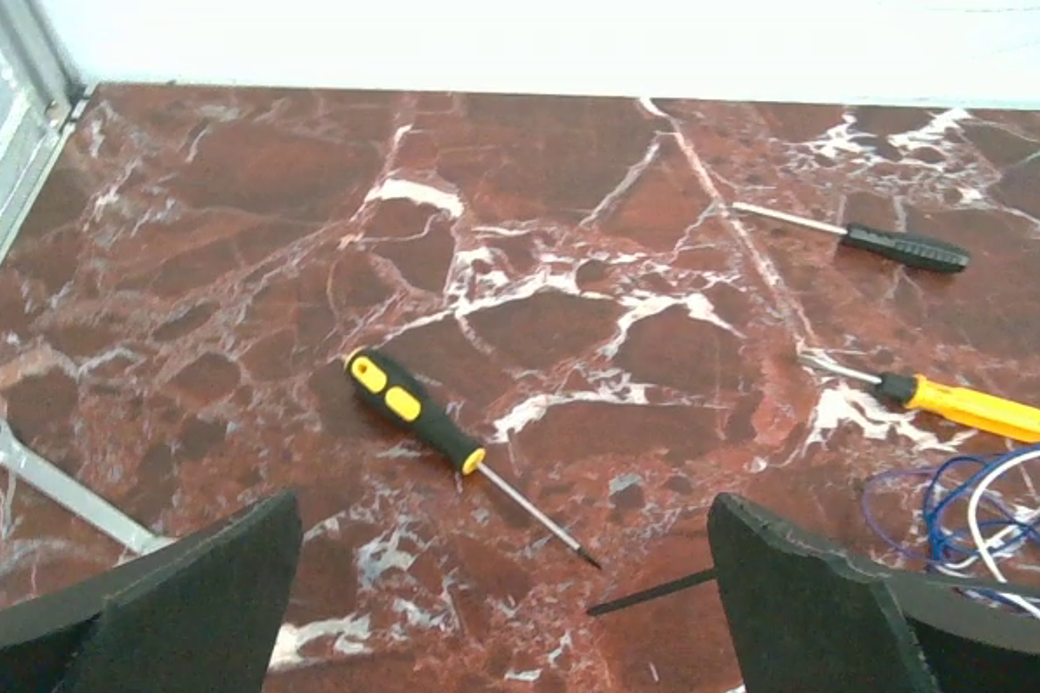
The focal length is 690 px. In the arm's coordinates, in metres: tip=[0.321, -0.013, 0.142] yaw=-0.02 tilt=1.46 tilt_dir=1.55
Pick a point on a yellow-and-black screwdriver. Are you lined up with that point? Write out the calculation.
Yellow-and-black screwdriver: at (390, 388)
Where the gripper would land, going straight down: (471, 673)
Gap right in the image ≈ -0.044 m
Gap up in the image ≈ 0.125 m
Image right, in the arm's axes = (cos(yaw), sin(yaw)) = (cos(-0.02), sin(-0.02)) = (1.000, -0.020)
Image up, in the arm's axes = (-sin(yaw), cos(yaw)) = (0.020, 1.000)
Move = gap right × image right + gap up × image up = -0.044 × (1.000, -0.020) + 0.125 × (0.020, 1.000) = (-0.041, 0.126) m
Goal = tip + move = (0.321, -0.013) + (-0.041, 0.126) = (0.280, 0.113) m
Distance to move = √((-0.041)² + 0.126²) = 0.133 m
Lined up (within 0.02 m)? 0.133 ≥ 0.02, so no
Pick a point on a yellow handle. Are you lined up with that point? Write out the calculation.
Yellow handle: at (971, 409)
Where the gripper would land, going straight down: (471, 673)
Gap right in the image ≈ 0.252 m
Gap up in the image ≈ 0.131 m
Image right, in the arm's axes = (cos(yaw), sin(yaw)) = (cos(-0.02), sin(-0.02)) = (1.000, -0.020)
Image up, in the arm's axes = (-sin(yaw), cos(yaw)) = (0.020, 1.000)
Move = gap right × image right + gap up × image up = 0.252 × (1.000, -0.020) + 0.131 × (0.020, 1.000) = (0.255, 0.126) m
Goal = tip + move = (0.321, -0.013) + (0.255, 0.126) = (0.576, 0.113) m
Distance to move = √(0.255² + 0.126²) = 0.284 m
Lined up (within 0.02 m)? 0.284 ≥ 0.02, so no
